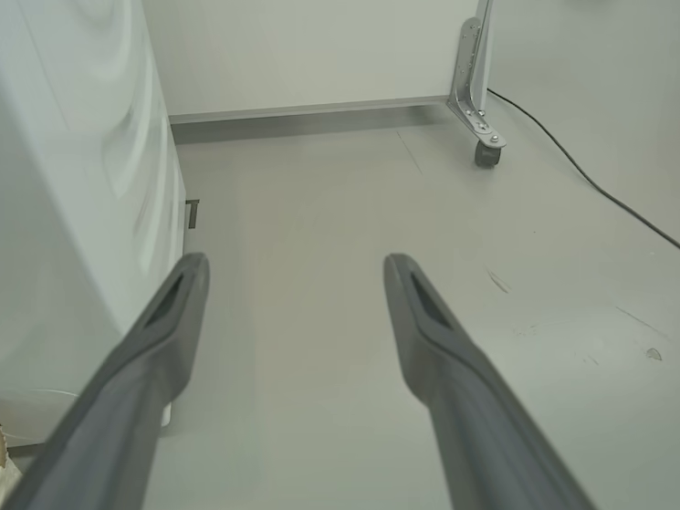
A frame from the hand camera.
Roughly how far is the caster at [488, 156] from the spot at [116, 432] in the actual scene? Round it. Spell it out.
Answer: ninety centimetres
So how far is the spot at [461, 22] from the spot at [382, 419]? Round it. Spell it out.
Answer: seventy-four centimetres
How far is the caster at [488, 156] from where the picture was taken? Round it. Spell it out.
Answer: eighty-eight centimetres
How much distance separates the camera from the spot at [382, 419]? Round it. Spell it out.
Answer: fifty-one centimetres
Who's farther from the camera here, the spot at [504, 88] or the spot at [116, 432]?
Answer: the spot at [504, 88]
